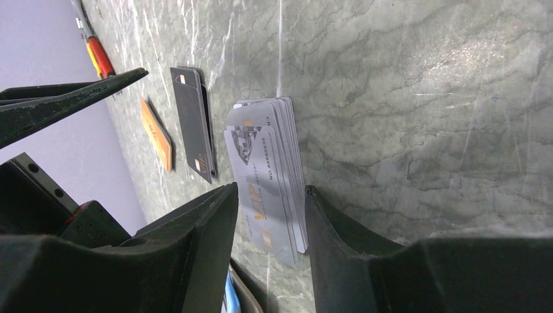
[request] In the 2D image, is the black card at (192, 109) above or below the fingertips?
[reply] above
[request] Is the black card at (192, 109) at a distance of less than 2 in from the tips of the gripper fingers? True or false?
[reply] false
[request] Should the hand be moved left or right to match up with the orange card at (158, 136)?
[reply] left
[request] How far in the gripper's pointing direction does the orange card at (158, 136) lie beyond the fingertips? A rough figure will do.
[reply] 16 cm
